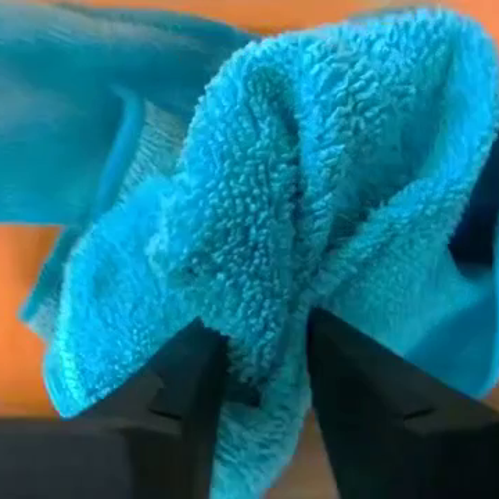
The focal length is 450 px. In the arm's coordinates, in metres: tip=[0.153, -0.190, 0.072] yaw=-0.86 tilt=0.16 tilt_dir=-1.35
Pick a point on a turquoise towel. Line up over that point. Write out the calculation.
Turquoise towel: at (261, 326)
Spot straight below the gripper: (270, 332)
Offset right in the picture ≈ -0.006 m
Offset up in the picture ≈ 0.010 m
Picture right, in the arm's axes = (cos(yaw), sin(yaw)) = (cos(-0.86), sin(-0.86)) = (0.652, -0.758)
Picture up, in the arm's axes = (-sin(yaw), cos(yaw)) = (0.758, 0.652)
Move = offset right · picture right + offset up · picture up = -0.006 · (0.652, -0.758) + 0.010 · (0.758, 0.652) = (0.004, 0.011) m
New position = tip + move = (0.153, -0.190) + (0.004, 0.011) = (0.157, -0.179) m
Length of the move = √(0.004² + 0.011²) = 0.012 m
Lined up already (within 0.02 m)? 0.012 < 0.02, so yes
